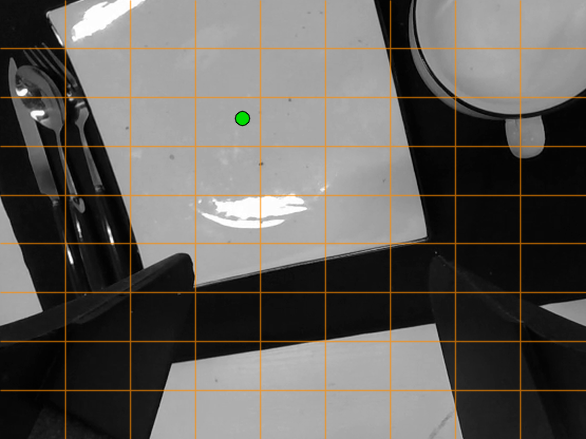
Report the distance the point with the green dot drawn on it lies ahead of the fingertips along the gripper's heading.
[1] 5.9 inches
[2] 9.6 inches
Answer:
1
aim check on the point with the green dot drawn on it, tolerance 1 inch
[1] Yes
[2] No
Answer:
2
